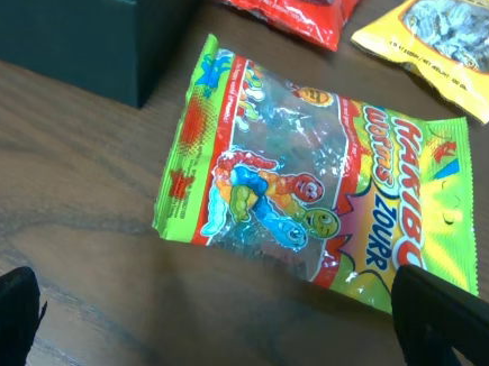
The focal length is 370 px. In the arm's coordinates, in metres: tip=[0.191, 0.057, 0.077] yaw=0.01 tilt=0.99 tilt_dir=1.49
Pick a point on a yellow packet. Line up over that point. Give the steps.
Yellow packet: pixel (455, 33)
Spot straight below the gripper: (182, 336)
Offset right in the image ≈ 0.197 m
Offset up in the image ≈ 0.211 m
Image right, in the arm's axes = (cos(yaw), sin(yaw)) = (cos(0.01), sin(0.01)) = (1.000, 0.010)
Image up, in the arm's axes = (-sin(yaw), cos(yaw)) = (-0.010, 1.000)
Move = offset right × image right + offset up × image up = 0.197 × (1.000, 0.010) + 0.211 × (-0.010, 1.000) = (0.195, 0.213) m
Goal = tip + move = (0.191, 0.057) + (0.195, 0.213) = (0.386, 0.270) m
Distance to move = √(0.195² + 0.213²) = 0.289 m
Lined up to begin with (within 0.02 m)? 0.289 ≥ 0.02, so no
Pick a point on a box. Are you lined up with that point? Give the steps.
Box: pixel (79, 19)
Spot straight below the gripper: (182, 336)
Offset right in the image ≈ -0.063 m
Offset up in the image ≈ 0.134 m
Image right, in the arm's axes = (cos(yaw), sin(yaw)) = (cos(0.01), sin(0.01)) = (1.000, 0.010)
Image up, in the arm's axes = (-sin(yaw), cos(yaw)) = (-0.010, 1.000)
Move = offset right × image right + offset up × image up = -0.063 × (1.000, 0.010) + 0.134 × (-0.010, 1.000) = (-0.064, 0.133) m
Goal = tip + move = (0.191, 0.057) + (-0.064, 0.133) = (0.127, 0.190) m
Distance to move = √((-0.064)² + 0.133²) = 0.148 m
Lined up (within 0.02 m)? 0.148 ≥ 0.02, so no
